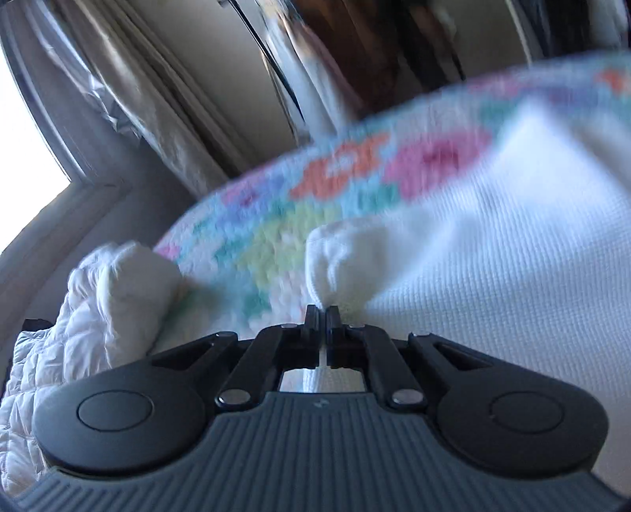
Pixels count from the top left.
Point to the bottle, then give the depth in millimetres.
Not in frame
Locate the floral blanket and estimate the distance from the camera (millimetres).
x=276, y=236, 363 millimeters
